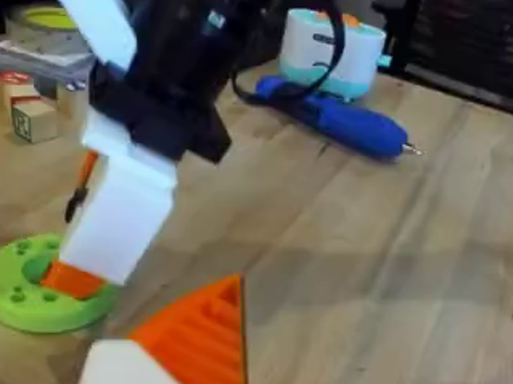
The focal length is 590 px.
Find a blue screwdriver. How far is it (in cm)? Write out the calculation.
Pixel: (357, 127)
Endpoints: (258, 85), (418, 153)
Size in the image = sqrt((418 - 258)^2 + (153 - 85)^2) = 174 px
Real size ≈ 21.4 cm
Depth = focal length * real size / size in the image = 590 * 21.4 / 174 = 72.6 cm
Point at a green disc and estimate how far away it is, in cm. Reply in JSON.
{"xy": [32, 307], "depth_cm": 37.0}
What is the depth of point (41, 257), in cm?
41.1
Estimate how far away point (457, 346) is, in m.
0.44
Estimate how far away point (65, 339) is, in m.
0.38
